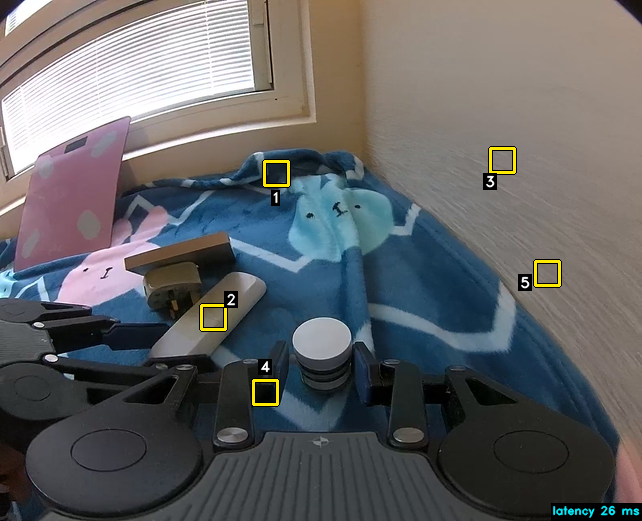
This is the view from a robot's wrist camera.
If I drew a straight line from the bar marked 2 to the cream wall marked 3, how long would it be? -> 23.8 centimetres
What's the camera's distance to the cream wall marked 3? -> 17.1 centimetres
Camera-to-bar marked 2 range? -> 21.0 centimetres
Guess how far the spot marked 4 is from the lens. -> 9.4 centimetres
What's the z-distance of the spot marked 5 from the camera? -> 14.8 centimetres
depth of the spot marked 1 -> 40.0 centimetres
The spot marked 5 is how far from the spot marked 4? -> 17.5 centimetres
